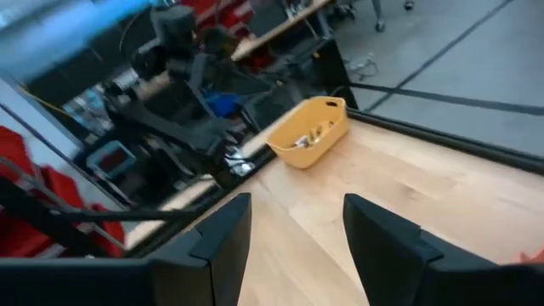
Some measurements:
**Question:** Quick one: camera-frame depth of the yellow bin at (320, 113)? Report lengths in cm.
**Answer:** 77

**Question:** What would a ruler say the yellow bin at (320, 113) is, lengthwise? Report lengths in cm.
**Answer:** 22

